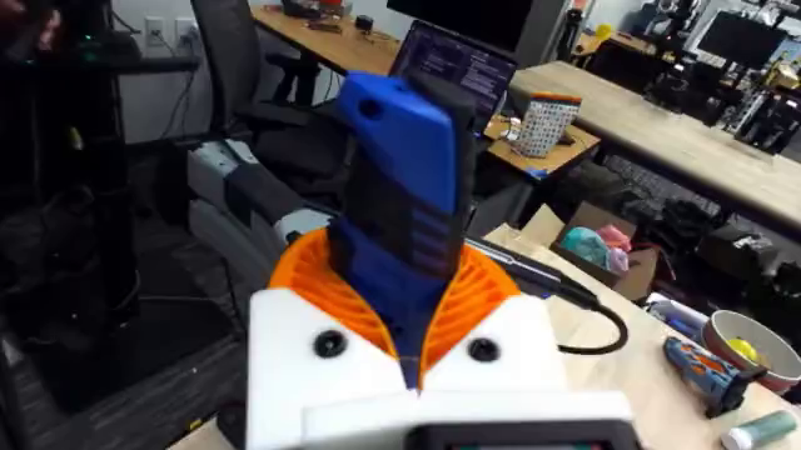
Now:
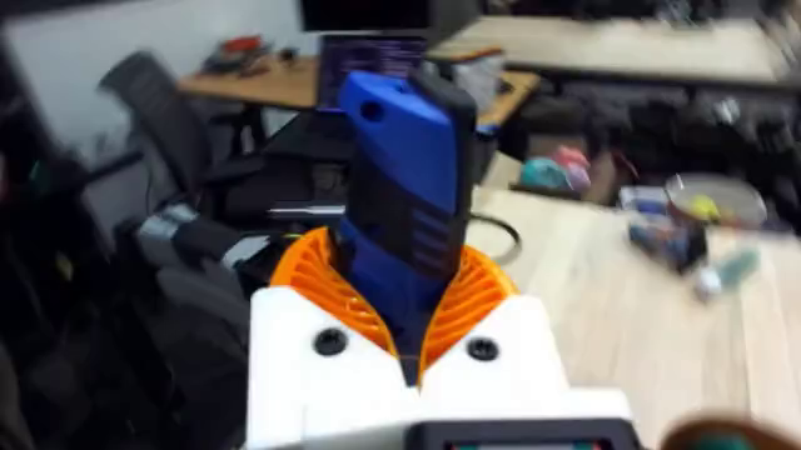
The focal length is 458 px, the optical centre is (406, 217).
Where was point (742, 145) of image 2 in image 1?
[759, 276]
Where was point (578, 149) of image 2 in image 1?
[626, 235]
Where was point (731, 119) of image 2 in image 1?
[758, 248]
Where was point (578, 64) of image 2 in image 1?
[640, 144]
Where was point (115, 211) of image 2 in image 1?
[144, 109]
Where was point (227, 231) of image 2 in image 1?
[286, 193]
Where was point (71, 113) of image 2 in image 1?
out of view
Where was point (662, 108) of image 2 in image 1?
[696, 213]
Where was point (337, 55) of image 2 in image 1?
[423, 45]
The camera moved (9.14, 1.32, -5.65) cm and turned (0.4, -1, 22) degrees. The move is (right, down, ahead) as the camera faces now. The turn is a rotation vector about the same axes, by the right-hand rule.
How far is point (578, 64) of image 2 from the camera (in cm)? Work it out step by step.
Same point in image 1: (640, 144)
Lens distortion: small
With the camera's turn undone = (640, 144) rotated by (-0.4, 1, -22) degrees = (605, 62)
Disparity in x = 605 − 578 = 27 px
Pixels from centre = 605 − 406 = 199 px
Depth = (focal length × move right − pixels from centre × move ahead) / disparity = (458 × 9.14 − 199 × (-5.65)) / 27 = (4186.12 − (-1124.35)) / 27 = 5310.47 / 27 = 196.7 cm
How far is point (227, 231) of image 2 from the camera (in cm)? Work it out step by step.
Same point in image 1: (286, 193)
Lens distortion: small
With the camera's turn undone = (286, 193) rotated by (-0.4, 1, -22) degrees = (295, 241)
Disparity in x = 295 − 227 = 68 px
Pixels from centre = 295 − 406 = -111 px
Depth = (focal length × move right − pixels from centre × move ahead) / disparity = (458 × 9.14 − (-111) × (-5.65)) / 68 = (4186.12 − 627.15) / 68 = 3558.97 / 68 = 52.3 cm
